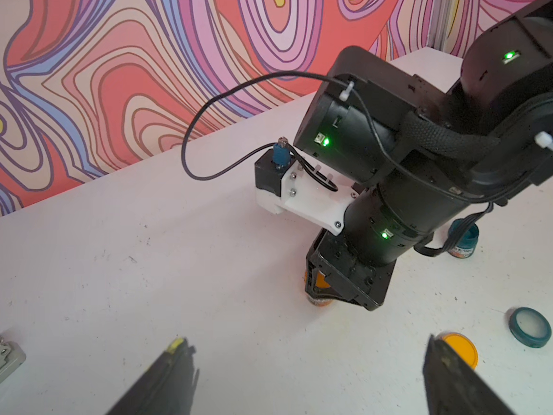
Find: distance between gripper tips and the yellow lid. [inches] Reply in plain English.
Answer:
The gap between the jaw tips and the yellow lid is about 11.0 inches.
